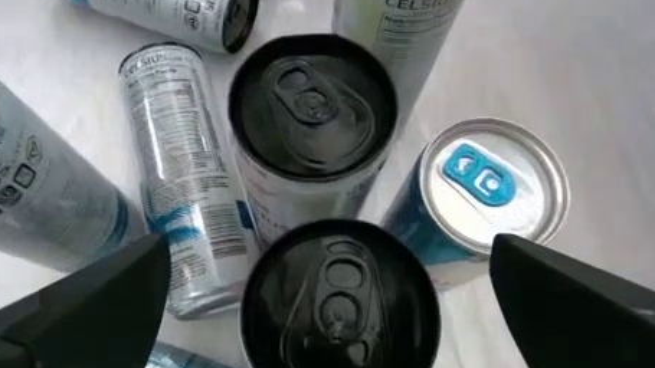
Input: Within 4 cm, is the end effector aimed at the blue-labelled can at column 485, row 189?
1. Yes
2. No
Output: 2. No
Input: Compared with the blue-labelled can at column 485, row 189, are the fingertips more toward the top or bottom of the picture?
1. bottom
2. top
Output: 1. bottom
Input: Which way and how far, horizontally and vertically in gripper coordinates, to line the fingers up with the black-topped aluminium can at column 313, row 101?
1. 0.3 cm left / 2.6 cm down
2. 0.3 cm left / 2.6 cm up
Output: 2. 0.3 cm left / 2.6 cm up
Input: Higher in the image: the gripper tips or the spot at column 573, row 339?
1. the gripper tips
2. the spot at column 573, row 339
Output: 1. the gripper tips
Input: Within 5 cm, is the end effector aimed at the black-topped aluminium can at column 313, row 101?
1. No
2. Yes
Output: 2. Yes
